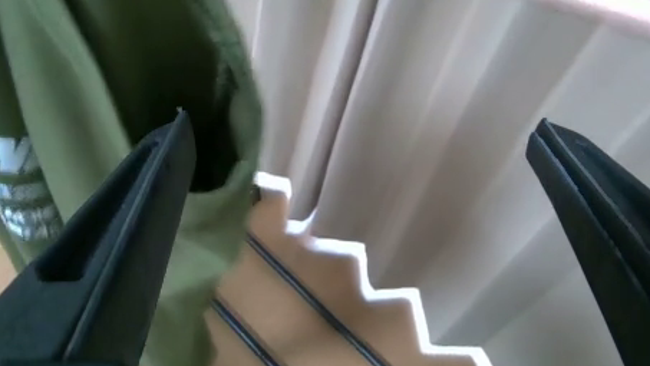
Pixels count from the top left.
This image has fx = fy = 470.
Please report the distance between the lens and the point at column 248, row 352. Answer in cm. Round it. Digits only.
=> 96
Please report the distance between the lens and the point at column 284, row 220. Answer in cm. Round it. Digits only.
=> 115
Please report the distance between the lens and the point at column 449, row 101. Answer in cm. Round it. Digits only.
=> 73
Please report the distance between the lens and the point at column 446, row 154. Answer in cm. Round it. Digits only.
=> 80
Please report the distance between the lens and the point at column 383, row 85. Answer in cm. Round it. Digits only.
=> 79
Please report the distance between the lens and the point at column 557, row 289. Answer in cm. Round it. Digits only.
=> 84
